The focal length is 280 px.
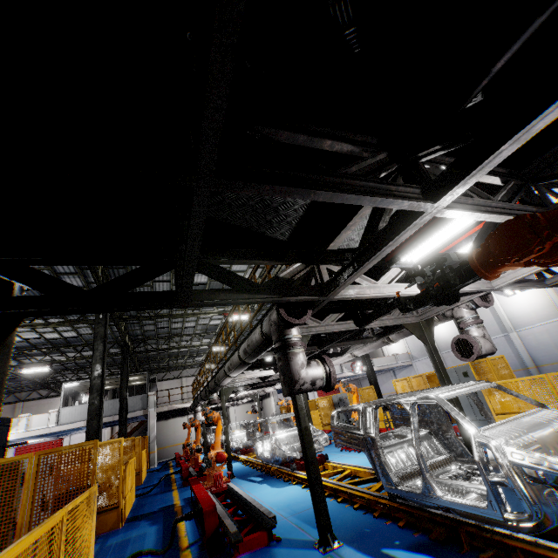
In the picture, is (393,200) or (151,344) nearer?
(393,200)

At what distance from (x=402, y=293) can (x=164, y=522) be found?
850cm

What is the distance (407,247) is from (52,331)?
69.4 feet

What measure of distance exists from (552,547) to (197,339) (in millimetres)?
24936

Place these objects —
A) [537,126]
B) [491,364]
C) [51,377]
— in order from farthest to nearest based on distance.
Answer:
1. [51,377]
2. [491,364]
3. [537,126]

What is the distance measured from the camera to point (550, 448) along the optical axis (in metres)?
3.34

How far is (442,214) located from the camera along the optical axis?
2609 mm

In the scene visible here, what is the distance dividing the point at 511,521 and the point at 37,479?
23.4 feet

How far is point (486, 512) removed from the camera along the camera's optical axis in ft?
10.5

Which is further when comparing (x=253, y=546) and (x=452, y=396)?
(x=253, y=546)

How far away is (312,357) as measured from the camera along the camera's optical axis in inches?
403

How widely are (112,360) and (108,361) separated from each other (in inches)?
14.1

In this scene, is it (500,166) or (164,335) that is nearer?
(500,166)

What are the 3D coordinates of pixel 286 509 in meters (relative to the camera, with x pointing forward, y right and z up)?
(6.40, 0.17, -5.29)

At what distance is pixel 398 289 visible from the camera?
4770 mm

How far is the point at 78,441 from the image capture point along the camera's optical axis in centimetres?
2947

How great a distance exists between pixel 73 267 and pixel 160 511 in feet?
32.1

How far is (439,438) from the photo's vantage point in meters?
5.69

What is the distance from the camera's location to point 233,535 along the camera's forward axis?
4910 millimetres

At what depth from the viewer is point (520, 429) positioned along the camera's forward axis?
346 centimetres

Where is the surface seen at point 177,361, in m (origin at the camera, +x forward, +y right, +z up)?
(31.42, -11.44, -9.28)

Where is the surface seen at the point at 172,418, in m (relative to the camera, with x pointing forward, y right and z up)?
(26.20, -10.03, -13.14)

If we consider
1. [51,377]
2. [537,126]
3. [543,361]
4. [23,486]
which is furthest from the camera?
[51,377]
